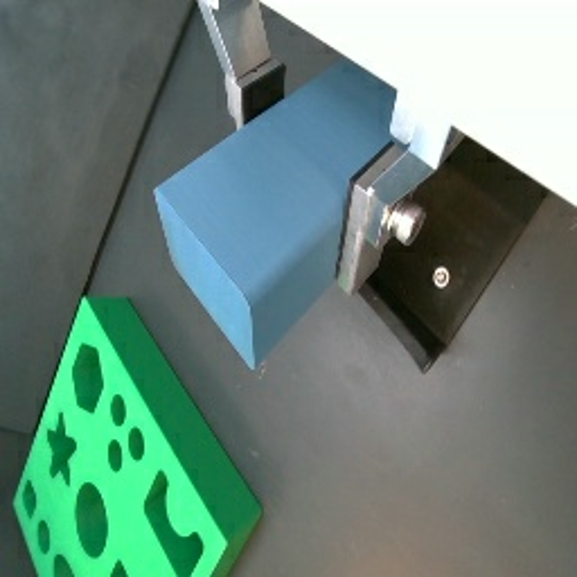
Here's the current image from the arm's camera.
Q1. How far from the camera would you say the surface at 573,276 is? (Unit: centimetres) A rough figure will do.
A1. Approximately 20 centimetres.

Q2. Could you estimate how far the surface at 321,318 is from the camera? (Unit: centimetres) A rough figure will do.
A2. Approximately 28 centimetres.

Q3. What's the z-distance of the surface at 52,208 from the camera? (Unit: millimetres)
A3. Approximately 386 millimetres.

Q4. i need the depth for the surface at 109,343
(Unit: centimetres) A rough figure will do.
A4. Approximately 33 centimetres.

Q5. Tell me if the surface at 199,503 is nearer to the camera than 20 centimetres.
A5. No.

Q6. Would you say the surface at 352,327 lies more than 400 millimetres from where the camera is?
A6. No.

